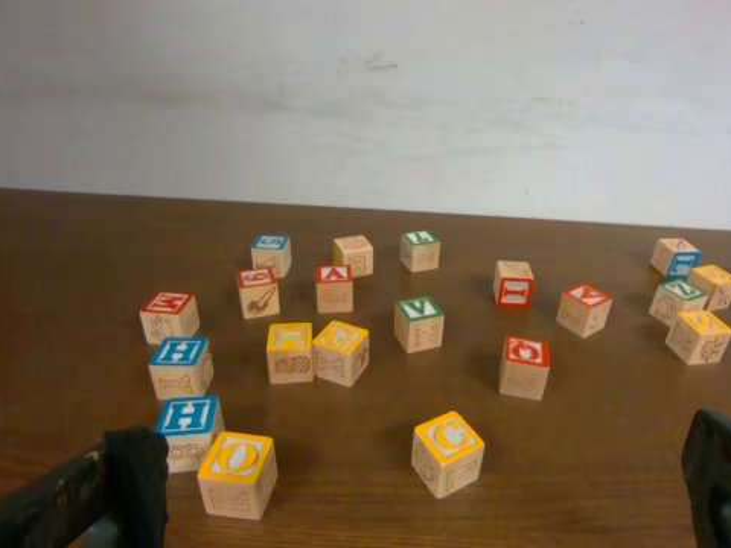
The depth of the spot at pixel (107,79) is 59.1 cm.
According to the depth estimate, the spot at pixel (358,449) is 30.9 cm from the camera.
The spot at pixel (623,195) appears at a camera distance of 59.0 cm.
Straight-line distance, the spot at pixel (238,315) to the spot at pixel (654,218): 51.7 cm.
